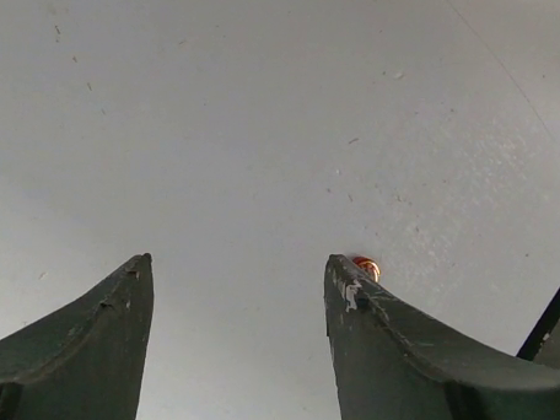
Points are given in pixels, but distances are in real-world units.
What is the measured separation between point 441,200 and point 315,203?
0.105 meters

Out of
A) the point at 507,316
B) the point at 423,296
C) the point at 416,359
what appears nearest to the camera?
the point at 416,359

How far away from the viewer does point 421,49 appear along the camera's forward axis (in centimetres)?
36.1

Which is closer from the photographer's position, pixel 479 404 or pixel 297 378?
pixel 479 404

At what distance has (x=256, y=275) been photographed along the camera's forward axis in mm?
332

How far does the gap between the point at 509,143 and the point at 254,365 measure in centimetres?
25.1

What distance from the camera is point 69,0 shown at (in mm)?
259

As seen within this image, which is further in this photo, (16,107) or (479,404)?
(16,107)

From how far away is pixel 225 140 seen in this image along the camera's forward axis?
309mm

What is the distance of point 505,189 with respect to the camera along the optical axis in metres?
0.416

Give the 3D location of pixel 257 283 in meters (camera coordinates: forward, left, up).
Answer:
(0.333, 0.015, -0.046)

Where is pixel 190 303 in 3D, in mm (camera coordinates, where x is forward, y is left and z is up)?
(315, 54, -56)

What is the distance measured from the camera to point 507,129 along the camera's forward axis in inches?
16.05

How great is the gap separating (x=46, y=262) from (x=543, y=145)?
37.3 cm

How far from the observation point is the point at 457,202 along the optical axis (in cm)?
39.7

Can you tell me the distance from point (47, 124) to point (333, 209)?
0.598 ft

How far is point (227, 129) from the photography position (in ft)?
1.011

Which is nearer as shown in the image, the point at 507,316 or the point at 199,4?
the point at 199,4

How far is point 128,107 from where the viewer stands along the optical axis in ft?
0.921

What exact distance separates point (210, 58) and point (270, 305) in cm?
15.7

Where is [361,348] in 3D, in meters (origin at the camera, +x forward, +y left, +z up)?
(0.103, -0.015, -0.026)

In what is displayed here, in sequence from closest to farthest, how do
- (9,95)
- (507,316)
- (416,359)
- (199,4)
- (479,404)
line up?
(479,404) → (416,359) → (9,95) → (199,4) → (507,316)

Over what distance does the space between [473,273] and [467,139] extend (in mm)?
103
